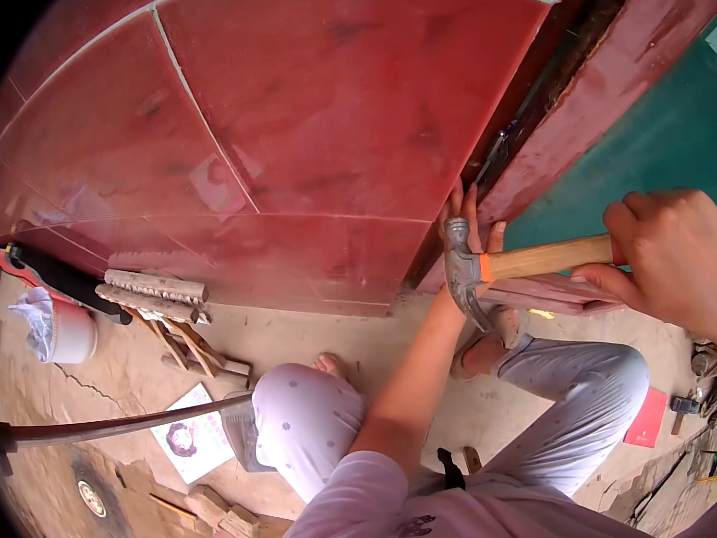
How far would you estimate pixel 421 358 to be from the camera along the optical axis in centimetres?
36.0

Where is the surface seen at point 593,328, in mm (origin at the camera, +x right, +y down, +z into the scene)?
(827, 204, 784)

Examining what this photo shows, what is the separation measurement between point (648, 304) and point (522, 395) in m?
0.78

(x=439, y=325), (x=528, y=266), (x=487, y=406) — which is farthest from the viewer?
(x=487, y=406)

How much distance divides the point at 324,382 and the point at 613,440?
501 mm

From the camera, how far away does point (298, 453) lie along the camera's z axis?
28.5 centimetres

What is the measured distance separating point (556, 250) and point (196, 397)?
3.130 ft

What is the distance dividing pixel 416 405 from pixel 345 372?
450mm

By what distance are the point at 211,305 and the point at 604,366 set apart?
104.2cm

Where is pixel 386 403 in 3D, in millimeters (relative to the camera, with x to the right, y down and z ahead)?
(32, 171, 346)

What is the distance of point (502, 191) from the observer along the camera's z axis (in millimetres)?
272

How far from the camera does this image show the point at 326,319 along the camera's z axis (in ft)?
2.66

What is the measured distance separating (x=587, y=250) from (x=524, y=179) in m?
0.11

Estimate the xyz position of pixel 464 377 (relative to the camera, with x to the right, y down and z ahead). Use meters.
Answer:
(0.293, 0.304, 0.749)

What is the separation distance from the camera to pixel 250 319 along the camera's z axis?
0.82m

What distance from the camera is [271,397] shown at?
30.8 cm

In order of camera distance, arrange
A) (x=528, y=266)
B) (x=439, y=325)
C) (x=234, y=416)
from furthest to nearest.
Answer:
1. (x=234, y=416)
2. (x=439, y=325)
3. (x=528, y=266)

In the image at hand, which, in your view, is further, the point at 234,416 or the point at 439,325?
the point at 234,416

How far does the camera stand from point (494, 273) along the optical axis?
0.23 metres

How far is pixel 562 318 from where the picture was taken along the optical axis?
31.99 inches

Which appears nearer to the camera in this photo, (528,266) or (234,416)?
(528,266)

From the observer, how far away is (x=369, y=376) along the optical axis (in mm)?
784

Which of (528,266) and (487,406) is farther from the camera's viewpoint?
(487,406)
